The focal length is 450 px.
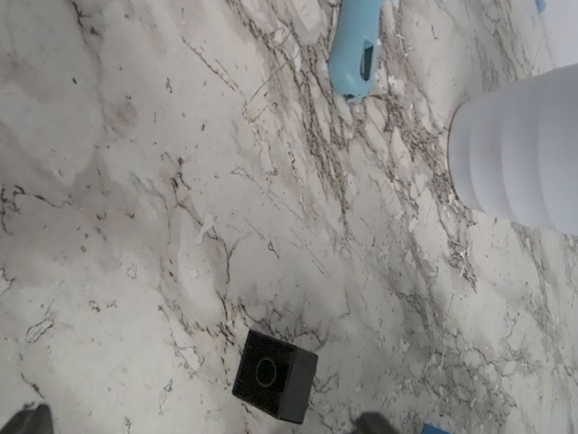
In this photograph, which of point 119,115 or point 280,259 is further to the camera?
point 280,259

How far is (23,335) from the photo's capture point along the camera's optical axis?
0.525ft

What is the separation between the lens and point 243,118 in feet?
0.79

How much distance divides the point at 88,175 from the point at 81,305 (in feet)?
0.17

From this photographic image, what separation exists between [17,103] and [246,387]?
0.17 meters

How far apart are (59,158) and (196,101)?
0.07 metres

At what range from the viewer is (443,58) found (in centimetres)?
40.5

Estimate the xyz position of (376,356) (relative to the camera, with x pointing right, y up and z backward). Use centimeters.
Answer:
(5.5, -8.8, -34.3)

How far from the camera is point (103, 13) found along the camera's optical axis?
6.91 inches

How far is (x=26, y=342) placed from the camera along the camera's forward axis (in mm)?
161

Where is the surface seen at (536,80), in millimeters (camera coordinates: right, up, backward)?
(180, 99, -381)

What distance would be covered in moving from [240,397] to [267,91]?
5.99 inches

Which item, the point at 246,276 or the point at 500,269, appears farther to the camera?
the point at 500,269

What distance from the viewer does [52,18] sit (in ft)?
0.52

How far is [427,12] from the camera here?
381 millimetres

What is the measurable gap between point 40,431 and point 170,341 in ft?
0.42

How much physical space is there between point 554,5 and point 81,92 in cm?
57.0

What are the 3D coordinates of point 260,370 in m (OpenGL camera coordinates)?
(-0.017, -0.072, -0.241)

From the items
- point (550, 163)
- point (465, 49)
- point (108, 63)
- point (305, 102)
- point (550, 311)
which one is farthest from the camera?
point (550, 311)

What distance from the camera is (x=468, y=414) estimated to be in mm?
456

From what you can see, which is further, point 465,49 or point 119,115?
point 465,49

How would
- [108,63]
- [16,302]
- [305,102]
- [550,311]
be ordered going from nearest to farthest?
1. [16,302]
2. [108,63]
3. [305,102]
4. [550,311]

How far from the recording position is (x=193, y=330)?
0.22 metres
